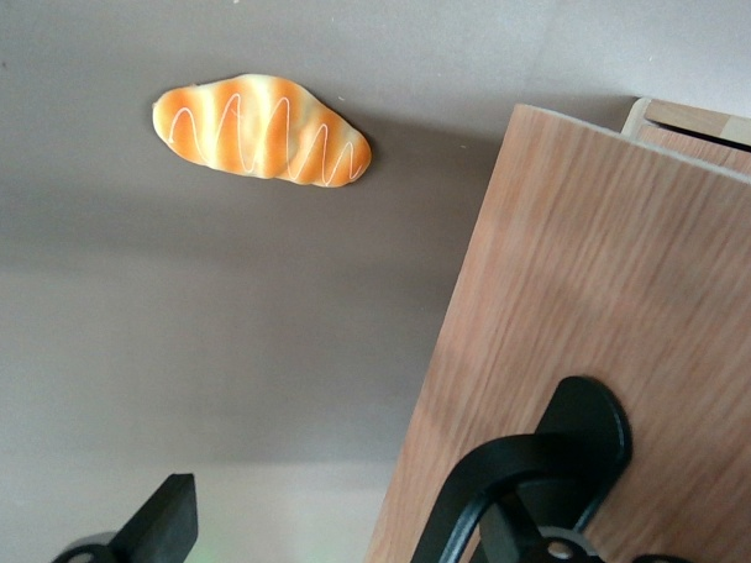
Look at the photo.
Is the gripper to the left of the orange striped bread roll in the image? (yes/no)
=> no
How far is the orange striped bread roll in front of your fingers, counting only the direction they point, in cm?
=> 14.1
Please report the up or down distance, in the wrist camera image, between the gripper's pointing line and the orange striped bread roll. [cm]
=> up by 13.6
